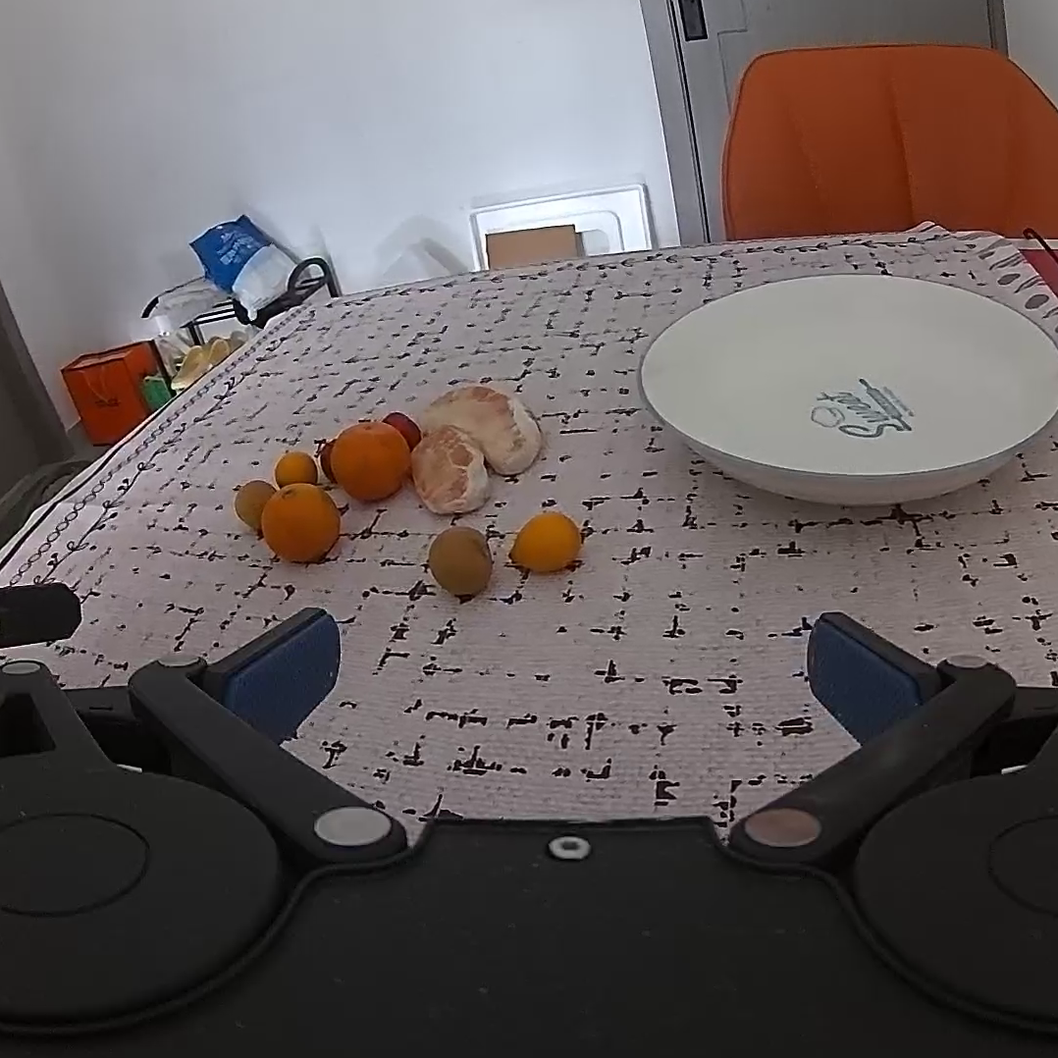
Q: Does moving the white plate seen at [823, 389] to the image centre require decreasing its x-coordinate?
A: Yes
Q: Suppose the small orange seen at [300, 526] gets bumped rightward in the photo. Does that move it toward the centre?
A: Yes
